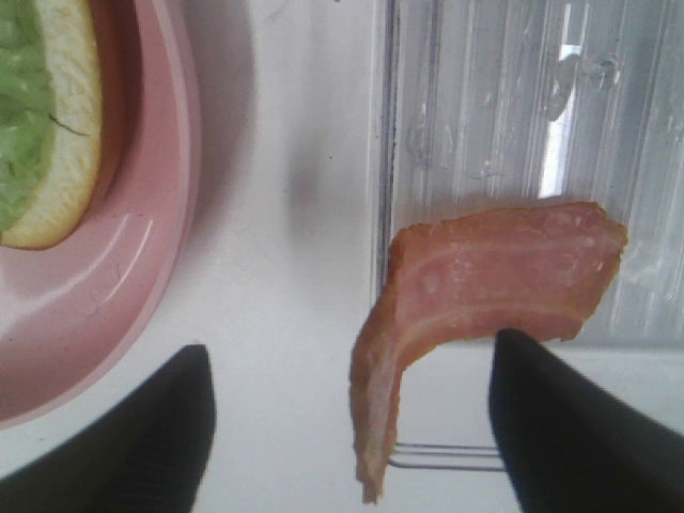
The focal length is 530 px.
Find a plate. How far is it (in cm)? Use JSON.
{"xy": [79, 298], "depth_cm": 18.3}
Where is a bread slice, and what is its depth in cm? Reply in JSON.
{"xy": [62, 192], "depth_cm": 14.8}
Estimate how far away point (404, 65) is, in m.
0.158
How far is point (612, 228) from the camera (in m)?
0.166
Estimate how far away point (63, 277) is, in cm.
18.1
